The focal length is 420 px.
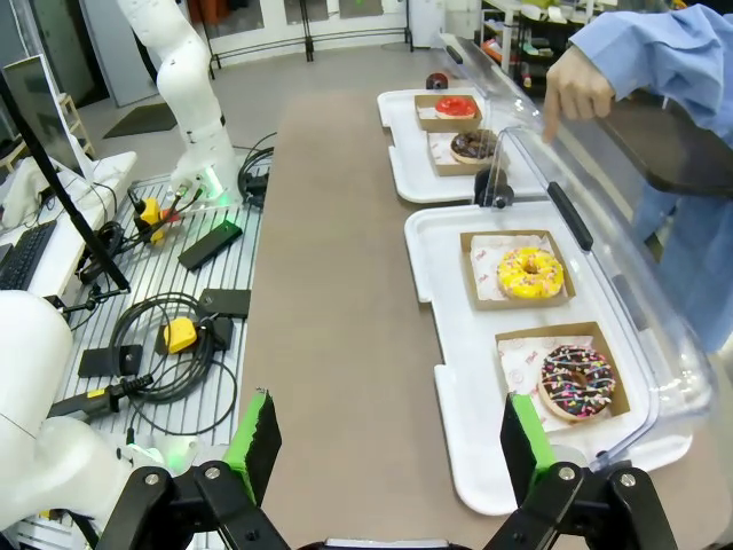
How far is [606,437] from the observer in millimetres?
400

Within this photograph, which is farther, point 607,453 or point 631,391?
point 631,391

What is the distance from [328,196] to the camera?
0.735 meters

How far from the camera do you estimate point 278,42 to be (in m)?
3.658

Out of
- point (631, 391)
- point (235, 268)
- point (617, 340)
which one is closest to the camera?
point (631, 391)

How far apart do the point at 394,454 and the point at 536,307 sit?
27.4 centimetres

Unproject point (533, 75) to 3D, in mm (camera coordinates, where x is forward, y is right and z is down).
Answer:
(2823, 1264, -1650)

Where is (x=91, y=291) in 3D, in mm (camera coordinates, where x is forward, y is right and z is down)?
(729, -587, 15)

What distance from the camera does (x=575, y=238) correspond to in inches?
14.15

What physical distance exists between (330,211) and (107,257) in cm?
42.0

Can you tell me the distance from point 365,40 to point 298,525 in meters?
4.284

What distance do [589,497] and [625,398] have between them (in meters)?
0.414

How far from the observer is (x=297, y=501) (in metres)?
0.399

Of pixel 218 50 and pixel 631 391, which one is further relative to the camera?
pixel 218 50

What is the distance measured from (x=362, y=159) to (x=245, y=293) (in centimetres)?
35.0

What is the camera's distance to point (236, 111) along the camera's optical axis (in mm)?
2927

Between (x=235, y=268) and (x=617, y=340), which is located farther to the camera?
(x=235, y=268)

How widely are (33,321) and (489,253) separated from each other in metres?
0.589

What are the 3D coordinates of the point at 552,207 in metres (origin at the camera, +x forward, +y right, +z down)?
(0.655, 0.306, -0.130)

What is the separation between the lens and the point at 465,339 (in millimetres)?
518

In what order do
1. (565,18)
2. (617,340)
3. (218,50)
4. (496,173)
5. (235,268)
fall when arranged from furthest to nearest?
(218,50) → (565,18) → (235,268) → (496,173) → (617,340)

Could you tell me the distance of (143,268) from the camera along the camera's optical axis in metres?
0.856

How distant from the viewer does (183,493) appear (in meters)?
0.088
